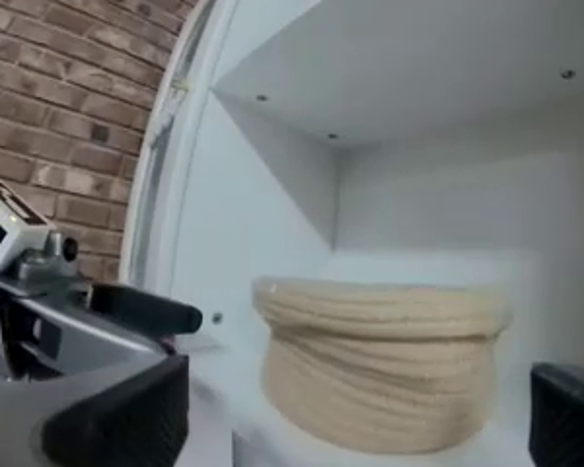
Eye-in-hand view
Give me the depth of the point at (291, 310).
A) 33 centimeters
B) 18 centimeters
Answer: B
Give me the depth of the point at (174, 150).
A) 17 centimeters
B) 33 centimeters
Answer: B
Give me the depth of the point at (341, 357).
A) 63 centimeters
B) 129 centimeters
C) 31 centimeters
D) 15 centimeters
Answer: D
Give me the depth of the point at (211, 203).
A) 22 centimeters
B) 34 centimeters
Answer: B
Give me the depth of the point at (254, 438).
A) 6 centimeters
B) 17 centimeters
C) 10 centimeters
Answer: B
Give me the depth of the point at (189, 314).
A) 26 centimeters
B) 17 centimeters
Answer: A
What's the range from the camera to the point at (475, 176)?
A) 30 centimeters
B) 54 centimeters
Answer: A
